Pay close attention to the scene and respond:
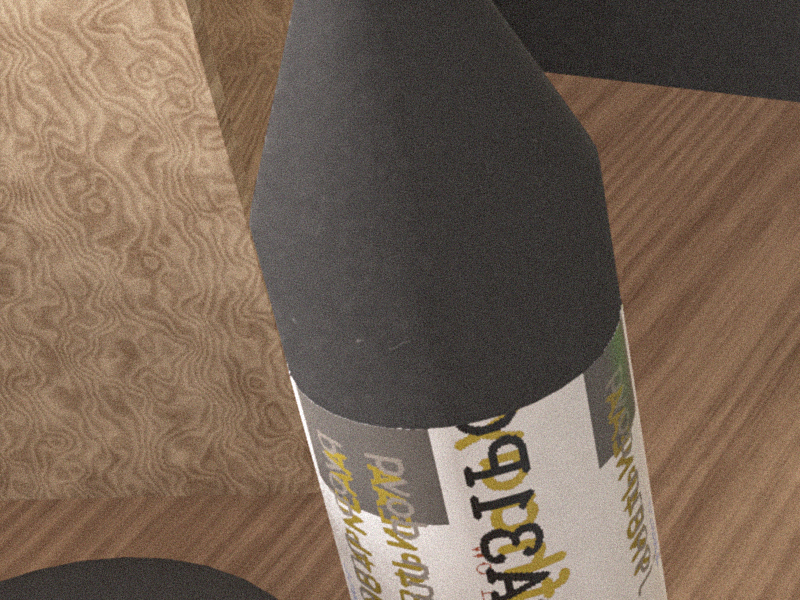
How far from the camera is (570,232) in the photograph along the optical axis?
1.285 ft

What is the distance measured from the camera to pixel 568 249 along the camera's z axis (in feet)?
1.287

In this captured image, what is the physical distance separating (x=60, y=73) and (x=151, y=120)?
29mm

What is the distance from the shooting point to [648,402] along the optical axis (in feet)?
2.100

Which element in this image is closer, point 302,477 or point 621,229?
point 302,477

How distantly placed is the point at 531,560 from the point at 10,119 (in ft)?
0.767

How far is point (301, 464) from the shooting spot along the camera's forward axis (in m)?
0.628

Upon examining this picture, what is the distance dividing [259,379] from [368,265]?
23.3 cm

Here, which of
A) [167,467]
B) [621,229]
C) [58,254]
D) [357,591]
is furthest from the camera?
[621,229]

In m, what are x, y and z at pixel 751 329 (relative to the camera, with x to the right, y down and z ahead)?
(0.121, 0.010, 0.663)

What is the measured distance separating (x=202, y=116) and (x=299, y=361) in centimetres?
16.3

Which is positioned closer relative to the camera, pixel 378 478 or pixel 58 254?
pixel 378 478

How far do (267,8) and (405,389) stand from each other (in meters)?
0.488

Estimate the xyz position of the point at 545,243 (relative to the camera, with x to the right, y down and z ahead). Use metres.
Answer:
(0.029, -0.011, 0.387)

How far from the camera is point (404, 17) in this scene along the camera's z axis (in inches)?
14.66

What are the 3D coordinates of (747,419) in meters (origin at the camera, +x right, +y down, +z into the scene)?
(0.112, 0.039, 0.623)

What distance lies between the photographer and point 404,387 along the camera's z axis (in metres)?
0.396

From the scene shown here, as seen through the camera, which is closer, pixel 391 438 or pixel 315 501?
pixel 391 438

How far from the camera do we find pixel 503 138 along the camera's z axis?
1.252 ft

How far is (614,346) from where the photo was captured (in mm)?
417

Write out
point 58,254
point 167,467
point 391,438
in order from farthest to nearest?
point 167,467 → point 58,254 → point 391,438

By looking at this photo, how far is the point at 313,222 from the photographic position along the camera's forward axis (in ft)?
1.270

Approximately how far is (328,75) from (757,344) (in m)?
0.314
